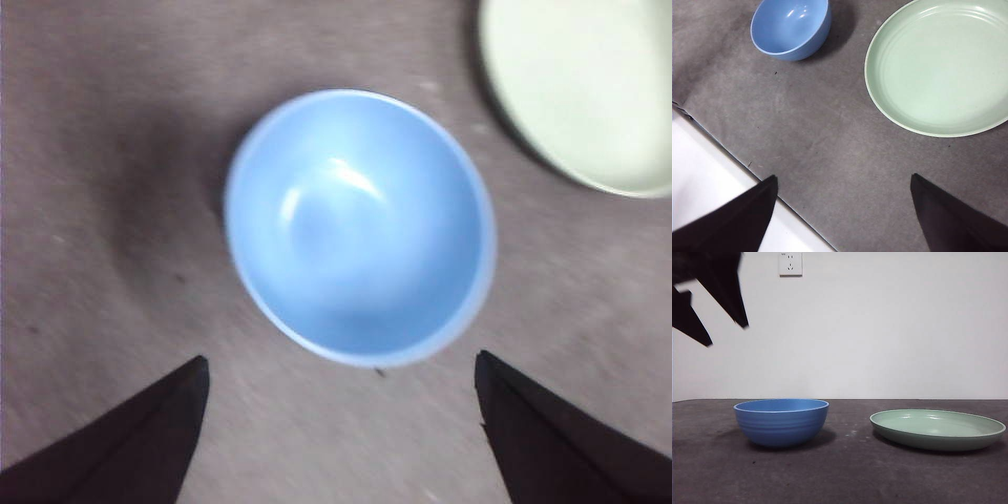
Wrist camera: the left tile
left/right + up/down from the tool axis to the green plate near (589, 85)
[centimetres] Format: JSON Count right and up as positive.
Answer: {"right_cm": 18.0, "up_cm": 6.3}
From the fingertips, how far forward (along the gripper axis) is the blue bowl near (358, 225)? [centimetres] Format: JSON
Answer: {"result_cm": 16.8}
Sideways adjustment for the blue bowl near (358, 225)? [centimetres] Format: JSON Positive means right.
Answer: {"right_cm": 0.8}
